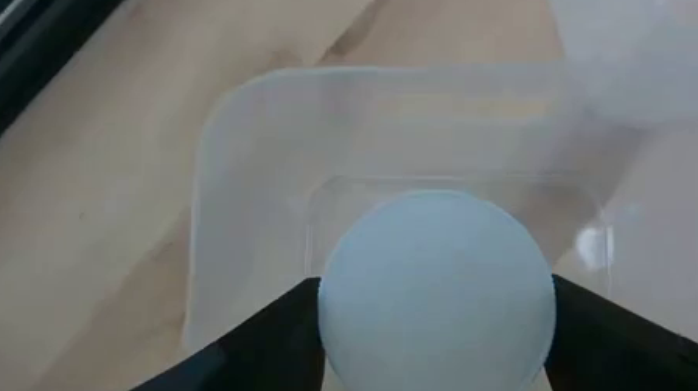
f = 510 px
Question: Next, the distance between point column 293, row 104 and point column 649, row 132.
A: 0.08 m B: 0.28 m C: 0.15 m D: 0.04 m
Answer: C

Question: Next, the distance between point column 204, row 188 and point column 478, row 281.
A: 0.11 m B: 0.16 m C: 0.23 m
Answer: B

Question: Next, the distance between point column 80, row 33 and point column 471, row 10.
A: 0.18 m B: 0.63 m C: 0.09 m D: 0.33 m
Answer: A

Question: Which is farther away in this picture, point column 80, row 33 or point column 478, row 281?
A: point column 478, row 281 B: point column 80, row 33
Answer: B

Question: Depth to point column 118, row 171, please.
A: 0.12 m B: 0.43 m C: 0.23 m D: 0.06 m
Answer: C

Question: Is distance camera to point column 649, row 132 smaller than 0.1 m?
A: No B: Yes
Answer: A

